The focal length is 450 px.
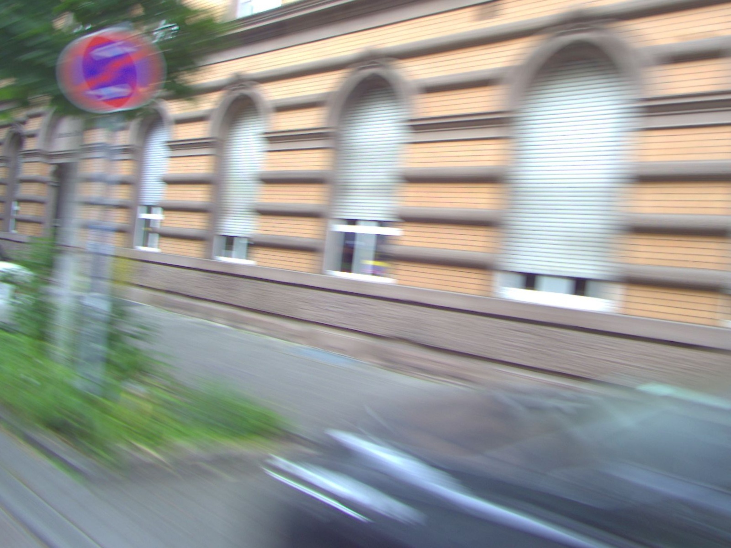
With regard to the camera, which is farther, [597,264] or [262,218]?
[262,218]

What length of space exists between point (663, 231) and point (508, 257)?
1943mm

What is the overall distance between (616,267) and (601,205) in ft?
3.07

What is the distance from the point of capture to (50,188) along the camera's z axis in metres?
14.3

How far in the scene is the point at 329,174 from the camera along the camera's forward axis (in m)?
7.90

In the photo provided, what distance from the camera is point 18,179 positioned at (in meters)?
14.6

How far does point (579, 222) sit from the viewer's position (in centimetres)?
575

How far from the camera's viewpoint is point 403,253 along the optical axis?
680 cm

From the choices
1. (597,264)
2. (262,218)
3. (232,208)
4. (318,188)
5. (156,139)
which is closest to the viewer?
(597,264)

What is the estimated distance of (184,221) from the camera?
1016cm

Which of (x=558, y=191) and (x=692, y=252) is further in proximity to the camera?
(x=558, y=191)

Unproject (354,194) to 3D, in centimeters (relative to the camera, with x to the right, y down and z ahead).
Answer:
(-17, -132, 792)

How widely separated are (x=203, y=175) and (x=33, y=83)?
18.7 ft

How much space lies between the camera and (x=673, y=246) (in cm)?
485

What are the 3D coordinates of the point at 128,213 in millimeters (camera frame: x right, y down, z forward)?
(-5883, -1429, 11735)

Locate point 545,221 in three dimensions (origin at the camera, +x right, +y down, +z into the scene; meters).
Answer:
(2.45, -0.69, 6.01)

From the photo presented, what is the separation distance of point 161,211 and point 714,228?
1039cm

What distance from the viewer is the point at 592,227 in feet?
18.6

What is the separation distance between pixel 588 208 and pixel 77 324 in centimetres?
586

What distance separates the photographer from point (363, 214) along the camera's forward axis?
25.6 ft

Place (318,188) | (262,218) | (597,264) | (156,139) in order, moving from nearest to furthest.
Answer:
(597,264) → (318,188) → (262,218) → (156,139)

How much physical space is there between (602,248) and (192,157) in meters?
8.44

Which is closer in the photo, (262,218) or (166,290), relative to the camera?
(262,218)
